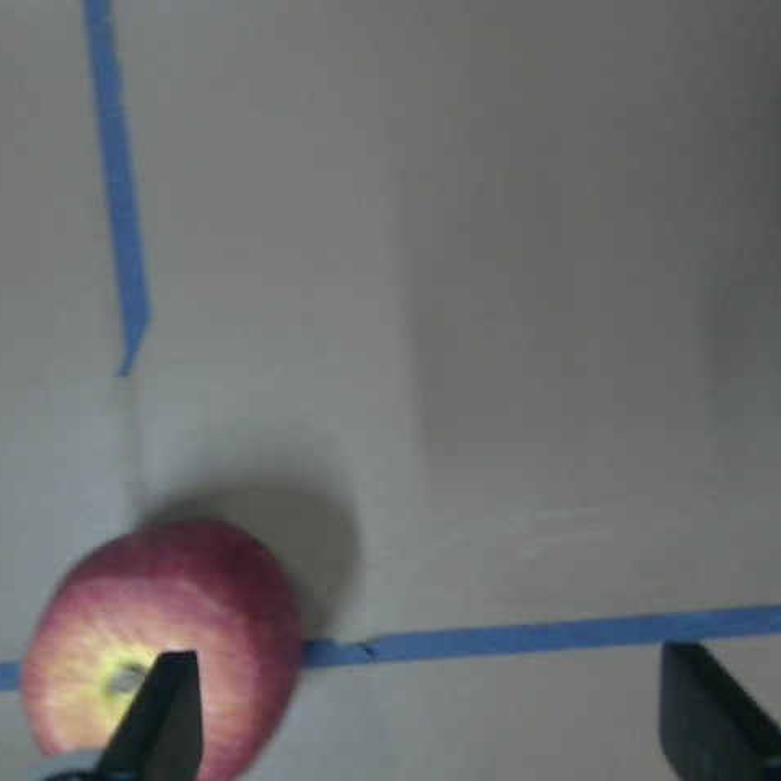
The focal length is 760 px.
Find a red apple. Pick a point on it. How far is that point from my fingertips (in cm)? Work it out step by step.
Where the fingertips would meet: at (425, 663), depth ≈ 16.0 cm
Red apple: at (187, 584), depth ≈ 20.0 cm
Ahead = object depth - fingertip depth = 20.0 - 16.0 = 4.0 cm
Right of the fingertips ≈ -6.0 cm
Down from the fingertips ≈ -0.6 cm
Straight-line distance = sqrt(ahead^2 + right^2 + down^2) = sqrt(4.0^2 + (-6.0)^2 + (-0.6)^2) = 7.2 cm
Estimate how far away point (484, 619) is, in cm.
25.2
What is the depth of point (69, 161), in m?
0.247
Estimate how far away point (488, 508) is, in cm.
24.9
